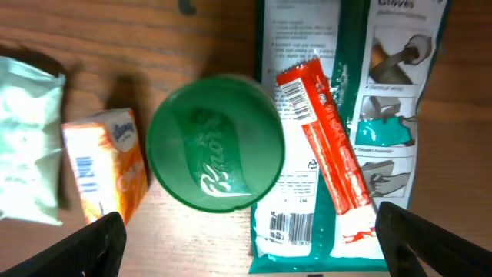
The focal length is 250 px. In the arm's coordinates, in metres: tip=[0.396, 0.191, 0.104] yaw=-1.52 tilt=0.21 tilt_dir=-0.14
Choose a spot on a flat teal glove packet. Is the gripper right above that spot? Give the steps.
Flat teal glove packet: at (385, 115)
Going straight down, the gripper lands at: (241, 197)
Error right in the image ≈ 0.109 m
Error up in the image ≈ 0.031 m
Image right, in the arm's axes = (cos(yaw), sin(yaw)) = (cos(-1.52), sin(-1.52)) = (0.051, -0.999)
Image up, in the arm's axes = (-sin(yaw), cos(yaw)) = (0.999, 0.051)
Move = error right · image right + error up · image up = 0.109 · (0.051, -0.999) + 0.031 · (0.999, 0.051) = (0.037, -0.107) m
Goal = tip + move = (0.396, 0.191) + (0.037, -0.107) = (0.433, 0.084) m
Length of the move = √(0.037² + (-0.107)²) = 0.113 m
Lined up (within 0.02 m)? 0.113 ≥ 0.02, so no
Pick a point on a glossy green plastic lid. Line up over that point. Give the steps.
Glossy green plastic lid: at (214, 144)
Going straight down, the gripper lands at: (241, 197)
Error right in the image ≈ -0.012 m
Error up in the image ≈ 0.027 m
Image right, in the arm's axes = (cos(yaw), sin(yaw)) = (cos(-1.52), sin(-1.52)) = (0.051, -0.999)
Image up, in the arm's axes = (-sin(yaw), cos(yaw)) = (0.999, 0.051)
Move = error right · image right + error up · image up = -0.012 · (0.051, -0.999) + 0.027 · (0.999, 0.051) = (0.026, 0.013) m
Goal = tip + move = (0.396, 0.191) + (0.026, 0.013) = (0.422, 0.204) m
Length of the move = √(0.026² + 0.013²) = 0.029 m
Lined up before moving (within 0.02 m)? 0.029 ≥ 0.02, so no
